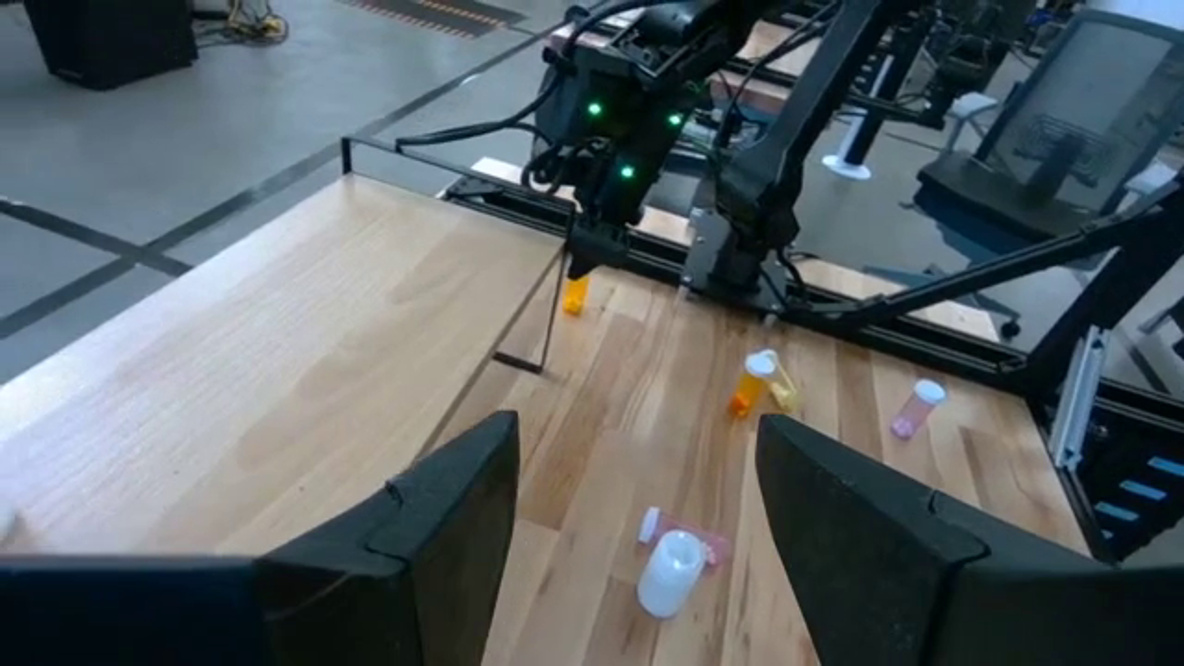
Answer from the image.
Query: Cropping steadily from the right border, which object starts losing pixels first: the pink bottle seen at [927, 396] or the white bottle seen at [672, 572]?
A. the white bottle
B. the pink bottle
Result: B. the pink bottle
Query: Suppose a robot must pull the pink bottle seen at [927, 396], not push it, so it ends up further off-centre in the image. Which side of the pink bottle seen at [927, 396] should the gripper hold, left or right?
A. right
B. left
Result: A. right
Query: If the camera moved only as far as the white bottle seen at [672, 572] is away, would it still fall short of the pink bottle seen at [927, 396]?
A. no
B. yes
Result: B. yes
